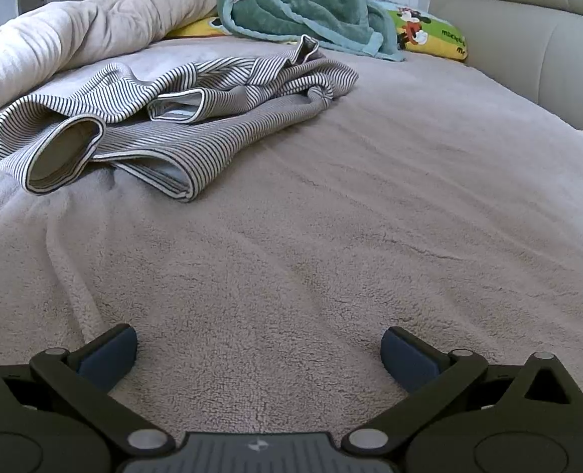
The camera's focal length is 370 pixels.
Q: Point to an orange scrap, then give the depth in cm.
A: I can't tell, because I don't see any orange scrap.
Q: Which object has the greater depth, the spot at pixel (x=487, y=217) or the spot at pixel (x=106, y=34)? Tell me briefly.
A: The spot at pixel (x=106, y=34) sits farther back.
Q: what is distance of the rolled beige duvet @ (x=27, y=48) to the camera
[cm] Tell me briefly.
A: Somewhere near 56.4 cm.
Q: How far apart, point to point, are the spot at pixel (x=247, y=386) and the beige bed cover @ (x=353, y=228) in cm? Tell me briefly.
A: I get 15.3 cm.
